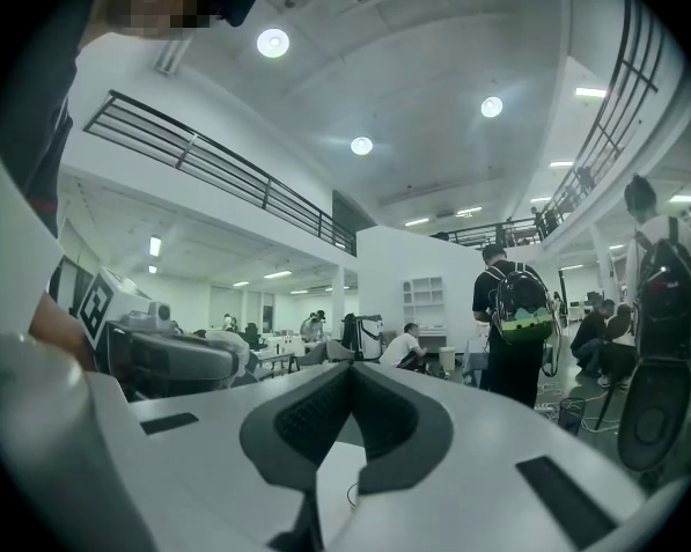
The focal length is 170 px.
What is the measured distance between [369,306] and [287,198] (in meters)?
3.913

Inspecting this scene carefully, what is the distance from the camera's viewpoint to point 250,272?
19.237ft

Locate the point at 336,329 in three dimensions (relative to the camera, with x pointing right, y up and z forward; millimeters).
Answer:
(-273, -1563, 5007)

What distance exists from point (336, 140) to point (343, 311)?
5672 mm

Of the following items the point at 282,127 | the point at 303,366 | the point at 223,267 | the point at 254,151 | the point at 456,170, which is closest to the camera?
the point at 303,366

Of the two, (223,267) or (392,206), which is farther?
(392,206)

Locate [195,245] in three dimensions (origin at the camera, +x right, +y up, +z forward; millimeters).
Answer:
(-3930, 780, 3735)

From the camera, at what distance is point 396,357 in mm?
2985

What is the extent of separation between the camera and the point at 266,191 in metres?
3.532

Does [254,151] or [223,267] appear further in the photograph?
[223,267]

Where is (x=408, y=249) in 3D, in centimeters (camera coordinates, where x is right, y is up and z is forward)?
(192.6, 82.1, 518.0)

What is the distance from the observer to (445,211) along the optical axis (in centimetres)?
914.0

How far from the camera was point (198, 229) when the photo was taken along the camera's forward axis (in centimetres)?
307.4

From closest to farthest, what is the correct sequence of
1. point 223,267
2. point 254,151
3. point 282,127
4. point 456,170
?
1. point 254,151
2. point 282,127
3. point 223,267
4. point 456,170

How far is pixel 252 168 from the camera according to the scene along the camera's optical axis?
3258mm

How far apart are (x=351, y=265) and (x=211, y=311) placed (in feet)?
21.709

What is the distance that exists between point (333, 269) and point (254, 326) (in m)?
3.983

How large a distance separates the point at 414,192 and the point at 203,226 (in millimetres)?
8604

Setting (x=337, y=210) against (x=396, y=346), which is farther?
(x=337, y=210)

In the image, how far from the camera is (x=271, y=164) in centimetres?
387.6

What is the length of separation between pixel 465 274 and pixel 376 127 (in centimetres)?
540.2

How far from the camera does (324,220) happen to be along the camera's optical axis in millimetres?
5416

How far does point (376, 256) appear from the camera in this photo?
5.687m
